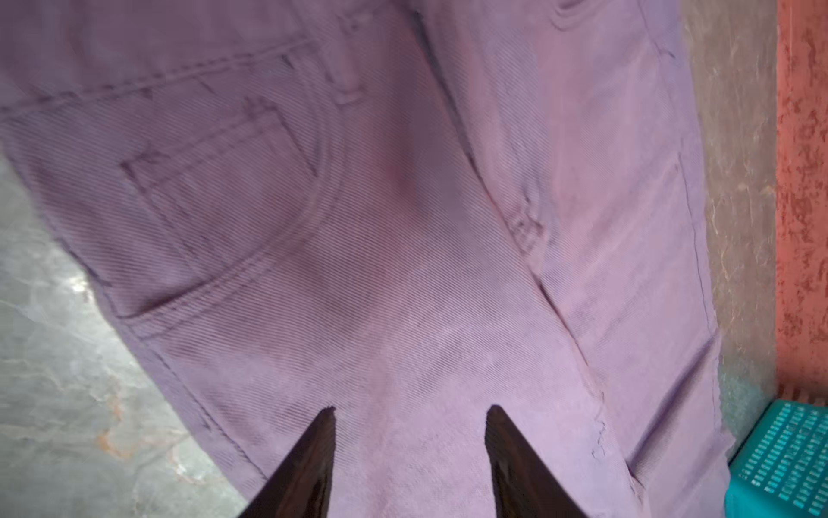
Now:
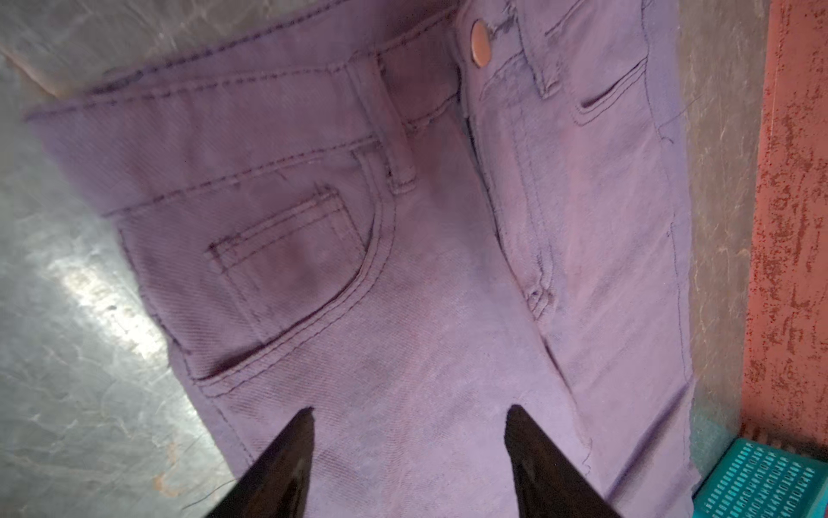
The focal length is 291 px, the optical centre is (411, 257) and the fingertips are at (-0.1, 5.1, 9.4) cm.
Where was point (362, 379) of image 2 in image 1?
[326, 322]
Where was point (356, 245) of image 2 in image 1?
[302, 168]
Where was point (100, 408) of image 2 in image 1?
[23, 357]
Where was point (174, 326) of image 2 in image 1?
[86, 253]
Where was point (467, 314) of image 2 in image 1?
[445, 251]
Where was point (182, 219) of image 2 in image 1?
[80, 128]
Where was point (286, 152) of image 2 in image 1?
[203, 54]
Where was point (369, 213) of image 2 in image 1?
[313, 129]
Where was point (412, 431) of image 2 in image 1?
[394, 385]
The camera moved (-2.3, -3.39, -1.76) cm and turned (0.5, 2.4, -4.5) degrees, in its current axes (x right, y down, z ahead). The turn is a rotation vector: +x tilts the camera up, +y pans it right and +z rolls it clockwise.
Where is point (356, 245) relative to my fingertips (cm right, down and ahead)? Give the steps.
Match in image 1: (302, 168)
Lens distortion: small
Without the rotation = (302, 168) rotated by (-0.5, -2.4, 4.5) degrees = (296, 160)
Parallax in y = 160 - 245 = -85 px
Pixels from centre = 160 - 257 = -97 px
Depth = (focal length * move down - pixels from centre * move ahead) / parallax = (291 * (-3.39) - (-97) * (-1.76)) / (-85) = (-986.49 - 170.72) / (-85) = -1157.21 / (-85) = 13.6 cm
Right of the camera = (x - centre x) * depth / focal length = (356 - 411) * 13.6 / 291 = -2.6 cm
Down from the camera = (y - centre y) * depth / focal length = (245 - 257) * 13.6 / 291 = -0.6 cm
From the fingertips = (right, down, depth) - fingertips = (-2.6, -0.6, 13.6) - (-0.1, 5.1, 9.4) = (-2.5, -5.7, 4.2) cm
Between the fingers? no
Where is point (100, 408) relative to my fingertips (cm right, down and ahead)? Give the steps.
Match in image 1: (23, 357)
Lens distortion: small
Without the rotation = (23, 357) rotated by (-0.5, -2.4, 4.5) degrees = (-21, 333)
Parallax in x = -21 - 100 = -121 px
Pixels from centre = -21 - 411 = -432 px
Depth = (focal length * move right - pixels from centre * move ahead) / parallax = (291 * (-2.3) - (-432) * (-1.76)) / (-121) = (-669.3 - 760.32) / (-121) = -1429.62 / (-121) = 11.8 cm
Right of the camera ≈ -12.7 cm
Down from the camera ≈ 5.8 cm
From the fingertips = (right, down, depth) - fingertips = (-12.7, 5.8, 11.8) - (-0.1, 5.1, 9.4) = (-12.6, 0.7, 2.4) cm
Between the fingers? no
